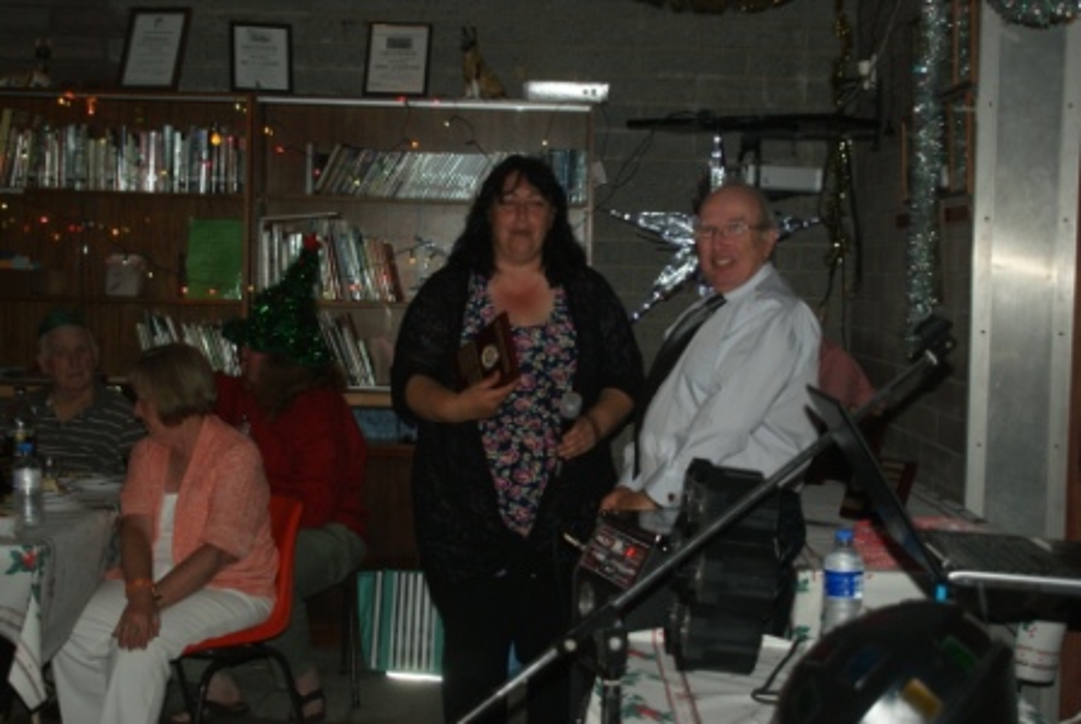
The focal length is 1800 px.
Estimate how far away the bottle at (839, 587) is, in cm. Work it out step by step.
Edges: (843, 527), (839, 625)
True size ≈ 16.8 cm
Apparent size = sqrt((843 - 839)^2 + (625 - 527)^2) = 98 px
Distance from the camera = focal length * true size / apparent size = 1800 * 16.8 / 98 = 308.6 cm
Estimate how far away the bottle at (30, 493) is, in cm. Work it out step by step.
Edges: (26, 438), (27, 537)
True size ≈ 22.8 cm
Apparent size = sqrt((27 - 26)^2 + (537 - 438)^2) = 99 px
Distance from the camera = focal length * true size / apparent size = 1800 * 22.8 / 99 = 414.5 cm
